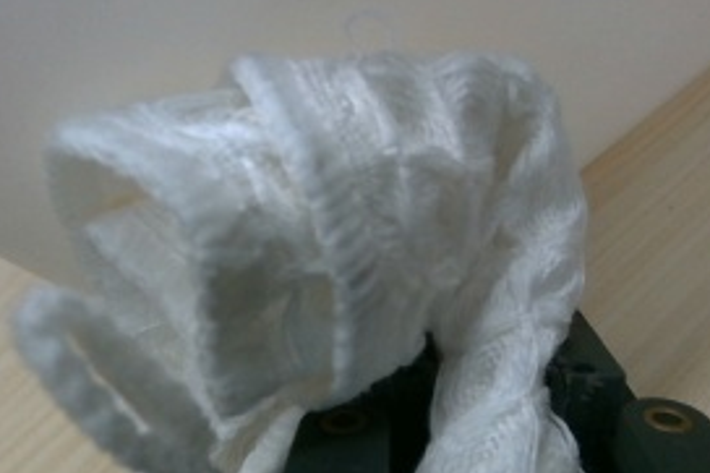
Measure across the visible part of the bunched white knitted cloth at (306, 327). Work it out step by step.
Actual size ~ 7.0 cm
Opposite edges: (16, 327), (567, 327)
Size in the image = 567 - 16 = 551 px
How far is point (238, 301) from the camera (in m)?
0.063
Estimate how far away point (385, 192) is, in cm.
6.4
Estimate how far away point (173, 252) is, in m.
0.064
